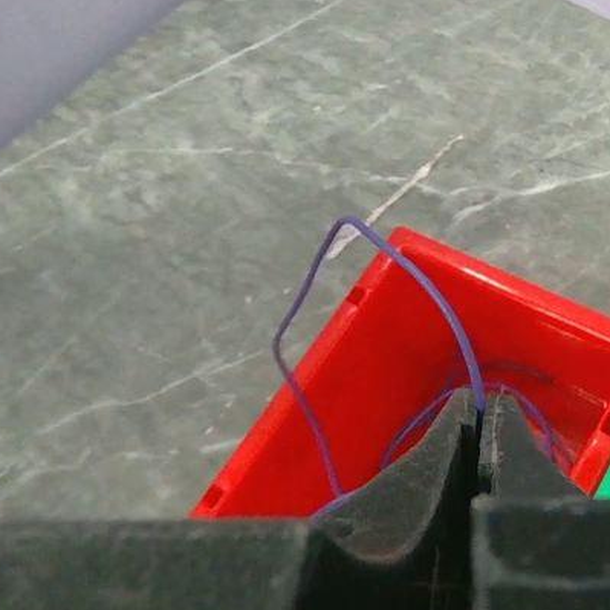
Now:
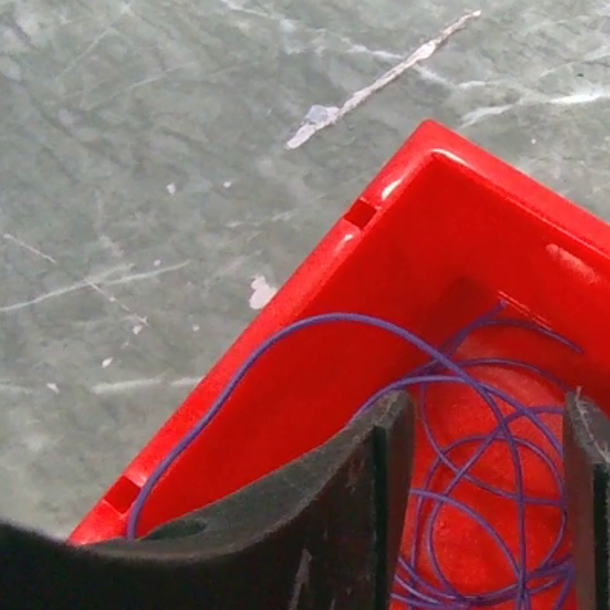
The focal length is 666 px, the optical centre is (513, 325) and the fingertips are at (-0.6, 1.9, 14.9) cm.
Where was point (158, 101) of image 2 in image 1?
[237, 238]
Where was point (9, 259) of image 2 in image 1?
[143, 364]
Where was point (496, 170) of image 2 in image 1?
[447, 252]
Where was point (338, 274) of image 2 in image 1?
[342, 341]
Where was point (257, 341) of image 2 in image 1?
[288, 399]
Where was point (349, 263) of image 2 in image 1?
[349, 332]
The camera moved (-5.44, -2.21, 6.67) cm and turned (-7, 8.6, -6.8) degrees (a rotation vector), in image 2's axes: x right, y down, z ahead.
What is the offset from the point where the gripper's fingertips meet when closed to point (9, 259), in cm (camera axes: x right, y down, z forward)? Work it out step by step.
Match in image 1: (143, 364)
Lens distortion: small
With the camera's turn undone = (143, 364) rotated by (7, -8.6, 6.8) degrees = (0, 227)
Parallax in y = 227 − 259 = -32 px
Pixels from centre = 227 − 325 = -98 px
Depth = (focal length × move down − pixels from centre × move ahead) ÷ parallax = (666 × (-2.21) − (-98) × 6.67) ÷ (-32) = (-1471.86 − (-653.66)) ÷ (-32) = -818.2 ÷ (-32) = 25.6 cm
Right of the camera ≈ -19.7 cm
Down from the camera ≈ -2.6 cm
From the fingertips = (right, down, depth) − fingertips = (-19.7, -2.6, 25.6) − (-0.6, 1.9, 14.9) = (-19.1, -4.5, 10.7) cm
Would closing now pinch that exact spot? no
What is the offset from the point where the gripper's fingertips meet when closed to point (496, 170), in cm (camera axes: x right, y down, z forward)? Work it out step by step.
Match in image 1: (447, 252)
Lens distortion: small
With the camera's turn undone = (447, 252) rotated by (7, -8.6, 6.8) degrees = (356, 151)
Parallax in x = 356 − 496 = -140 px
Pixels from centre = 356 − 513 = -157 px
Depth = (focal length × move right − pixels from centre × move ahead) ÷ parallax = (666 × (-5.44) − (-157) × 6.67) ÷ (-140) = (-3623.04 − (-1047.19)) ÷ (-140) = -2575.85 ÷ (-140) = 18.4 cm
Right of the camera = (x − centre x) × depth ÷ focal length = (496 − 513) × 18.4 ÷ 666 = -0.5 cm
Down from the camera = (y − centre y) × depth ÷ focal length = (170 − 325) × 18.4 ÷ 666 = -4.3 cm
From the fingertips = (right, down, depth) − fingertips = (-0.5, -4.3, 18.4) − (-0.6, 1.9, 14.9) = (0.1, -6.2, 3.5) cm
Would closing now pinch that exact spot? no
